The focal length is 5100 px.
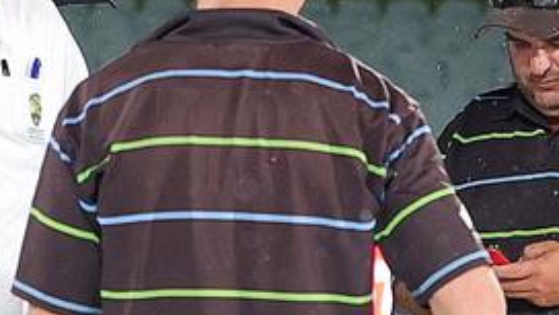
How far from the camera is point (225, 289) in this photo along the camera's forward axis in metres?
6.52

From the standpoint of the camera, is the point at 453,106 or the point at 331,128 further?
the point at 453,106

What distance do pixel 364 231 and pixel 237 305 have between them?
7.5 inches

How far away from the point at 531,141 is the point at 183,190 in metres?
2.96

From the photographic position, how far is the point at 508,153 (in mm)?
9432

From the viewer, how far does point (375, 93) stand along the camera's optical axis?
259 inches

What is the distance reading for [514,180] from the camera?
936 cm

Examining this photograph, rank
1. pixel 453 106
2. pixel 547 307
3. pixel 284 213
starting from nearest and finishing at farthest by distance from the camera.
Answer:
pixel 284 213 < pixel 547 307 < pixel 453 106

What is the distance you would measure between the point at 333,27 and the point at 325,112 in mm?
26236

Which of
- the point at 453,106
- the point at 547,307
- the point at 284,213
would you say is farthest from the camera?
the point at 453,106

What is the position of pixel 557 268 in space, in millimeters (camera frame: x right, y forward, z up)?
(487, 8925, -194)

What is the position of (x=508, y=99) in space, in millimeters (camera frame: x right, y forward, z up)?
(430, 9580, 108)

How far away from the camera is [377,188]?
6.57 m

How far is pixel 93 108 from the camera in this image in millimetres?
6594

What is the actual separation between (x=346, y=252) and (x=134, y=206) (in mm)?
277

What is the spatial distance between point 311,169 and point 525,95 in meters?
3.02

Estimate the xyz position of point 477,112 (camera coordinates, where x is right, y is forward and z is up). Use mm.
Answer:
(376, 9667, 86)

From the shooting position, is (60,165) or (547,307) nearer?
(60,165)

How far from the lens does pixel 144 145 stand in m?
6.51

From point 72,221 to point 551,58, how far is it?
274 cm

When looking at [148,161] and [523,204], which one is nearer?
[148,161]

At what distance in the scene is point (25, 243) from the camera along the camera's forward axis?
6.76 m

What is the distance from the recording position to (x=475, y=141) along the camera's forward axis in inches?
376
